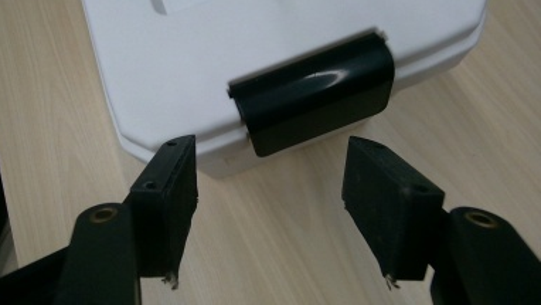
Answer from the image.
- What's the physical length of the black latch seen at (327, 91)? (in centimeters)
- 6.6 cm
